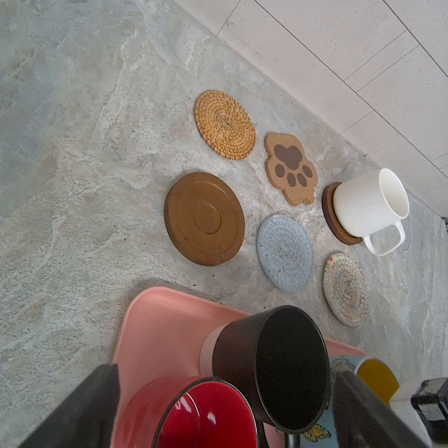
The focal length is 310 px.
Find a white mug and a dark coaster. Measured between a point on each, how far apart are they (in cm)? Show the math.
White mug: at (370, 200), depth ≈ 47.7 cm
Dark coaster: at (203, 208), depth ≈ 37.7 cm
Gap in the image plane ≈ 25.4 cm
Depth gap = 47.7 − 37.7 = 10.0 cm
Straight-line distance = √(gap in the image plane² + depth gap²) = √(25.4² + 10.0²) = 27.3 cm
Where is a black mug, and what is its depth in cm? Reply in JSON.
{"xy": [288, 370], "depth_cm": 30.0}
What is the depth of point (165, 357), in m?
0.299
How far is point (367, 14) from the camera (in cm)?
48.5
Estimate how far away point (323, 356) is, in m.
0.281
